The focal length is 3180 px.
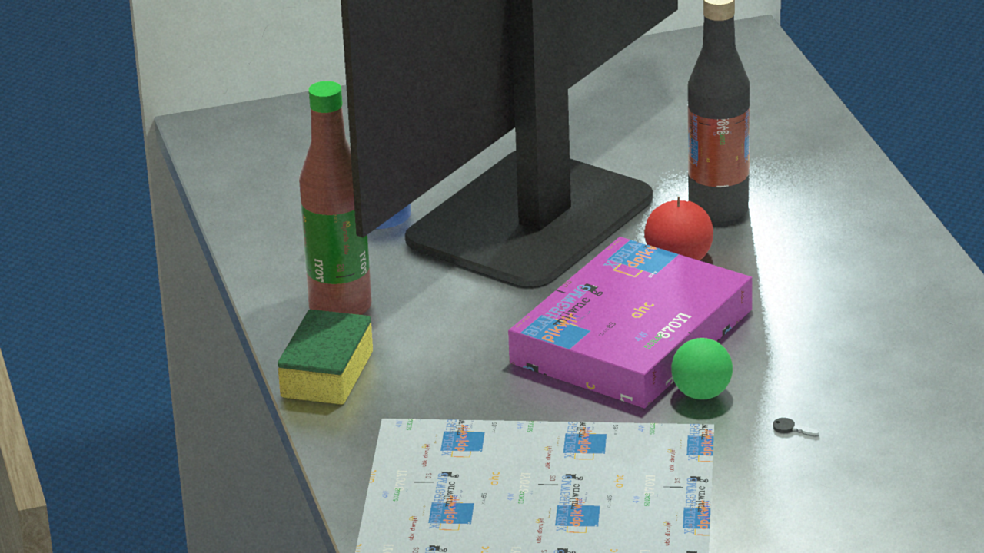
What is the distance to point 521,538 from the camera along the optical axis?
8.810 feet

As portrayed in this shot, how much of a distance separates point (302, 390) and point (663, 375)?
0.326 m

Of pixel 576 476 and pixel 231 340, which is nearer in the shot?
pixel 576 476

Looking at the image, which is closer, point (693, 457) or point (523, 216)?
point (693, 457)

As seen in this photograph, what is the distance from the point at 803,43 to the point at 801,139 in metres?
1.795

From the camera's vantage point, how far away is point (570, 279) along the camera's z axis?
9.734 feet

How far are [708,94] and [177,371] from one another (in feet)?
2.543

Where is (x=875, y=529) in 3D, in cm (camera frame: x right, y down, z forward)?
(32.3, 21.3, 267.9)

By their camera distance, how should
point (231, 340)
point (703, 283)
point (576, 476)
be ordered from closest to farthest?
point (576, 476)
point (703, 283)
point (231, 340)

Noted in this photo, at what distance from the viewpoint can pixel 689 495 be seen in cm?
273.0

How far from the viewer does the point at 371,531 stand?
106.39 inches

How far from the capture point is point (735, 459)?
2.774 meters

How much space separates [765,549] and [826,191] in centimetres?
60.1

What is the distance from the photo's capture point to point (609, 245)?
121.63 inches

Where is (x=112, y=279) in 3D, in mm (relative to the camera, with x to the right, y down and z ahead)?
(-536, 4, 4490)

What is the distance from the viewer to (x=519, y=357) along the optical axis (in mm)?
2906

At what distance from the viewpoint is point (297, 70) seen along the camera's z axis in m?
3.366
